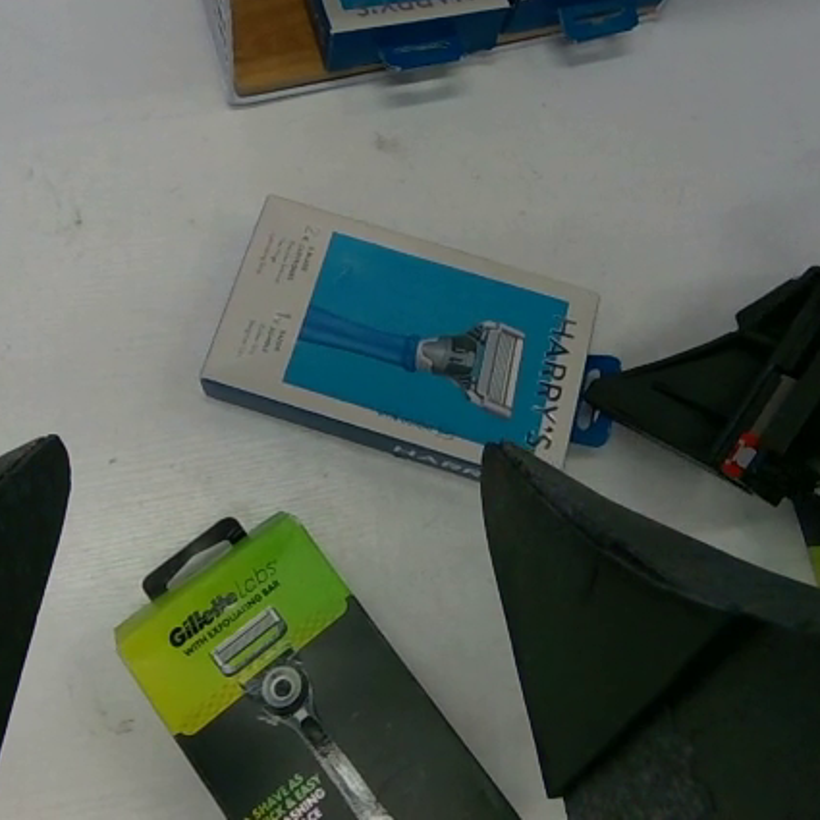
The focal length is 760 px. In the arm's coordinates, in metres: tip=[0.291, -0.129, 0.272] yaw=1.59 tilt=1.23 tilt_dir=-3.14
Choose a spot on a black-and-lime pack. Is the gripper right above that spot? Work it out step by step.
Black-and-lime pack: pixel (282, 693)
Where the gripper would land: (270, 557)
Offset right in the picture ≈ 0.007 m
Offset up in the picture ≈ -0.057 m
Picture right, in the arm's axes = (cos(yaw), sin(yaw)) = (cos(1.59), sin(1.59)) = (-0.019, 1.000)
Picture up, in the arm's axes = (-sin(yaw), cos(yaw)) = (-1.000, -0.019)
Move = offset right · picture right + offset up · picture up = 0.007 · (-0.019, 1.000) + (-0.057) · (-1.000, -0.019) = (0.057, 0.008) m
Target = tip + move = (0.291, -0.129) + (0.057, 0.008) = (0.348, -0.121) m
Distance to move = √(0.057² + 0.008²) = 0.058 m
Lined up (within 0.02 m)? 0.058 ≥ 0.02, so no
